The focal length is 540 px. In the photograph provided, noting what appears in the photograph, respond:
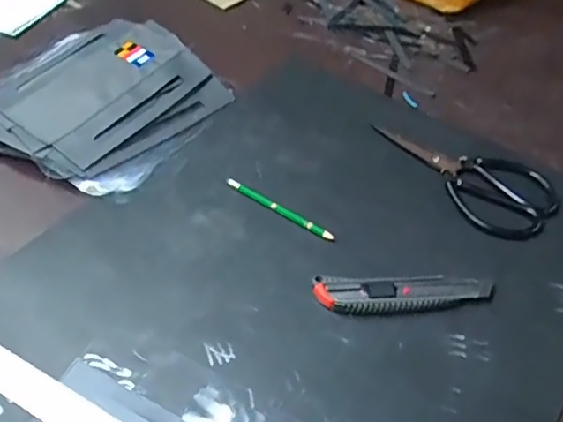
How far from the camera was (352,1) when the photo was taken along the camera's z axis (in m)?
0.90

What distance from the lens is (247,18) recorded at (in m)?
0.85

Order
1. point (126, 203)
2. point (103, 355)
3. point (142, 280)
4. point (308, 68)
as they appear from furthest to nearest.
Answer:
1. point (308, 68)
2. point (126, 203)
3. point (142, 280)
4. point (103, 355)

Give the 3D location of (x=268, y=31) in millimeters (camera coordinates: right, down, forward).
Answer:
(-20, -274, 823)

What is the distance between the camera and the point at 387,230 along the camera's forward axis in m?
0.55

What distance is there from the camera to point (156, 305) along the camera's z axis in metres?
0.50

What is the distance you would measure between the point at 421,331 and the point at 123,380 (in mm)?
258

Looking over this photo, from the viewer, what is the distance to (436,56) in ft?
2.59

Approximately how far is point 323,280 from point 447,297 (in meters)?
0.11

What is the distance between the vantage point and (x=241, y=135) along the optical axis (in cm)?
66.1

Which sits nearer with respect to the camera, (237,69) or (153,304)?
(153,304)

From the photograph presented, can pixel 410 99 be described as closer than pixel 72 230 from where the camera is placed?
No

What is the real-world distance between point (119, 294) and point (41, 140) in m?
0.21

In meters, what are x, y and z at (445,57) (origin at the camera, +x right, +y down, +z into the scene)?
(0.239, -0.223, 0.787)

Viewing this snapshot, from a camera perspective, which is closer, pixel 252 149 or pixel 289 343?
pixel 289 343

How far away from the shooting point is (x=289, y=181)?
601 millimetres

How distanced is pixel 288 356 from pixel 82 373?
172mm

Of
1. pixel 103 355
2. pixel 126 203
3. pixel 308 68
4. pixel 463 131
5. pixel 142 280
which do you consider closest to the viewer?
pixel 103 355

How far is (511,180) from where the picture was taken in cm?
60.3

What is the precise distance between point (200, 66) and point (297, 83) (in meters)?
0.13

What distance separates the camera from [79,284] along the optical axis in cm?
51.1

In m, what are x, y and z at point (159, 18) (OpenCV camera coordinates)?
(-0.201, -0.315, 0.886)

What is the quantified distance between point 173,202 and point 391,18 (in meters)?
0.51
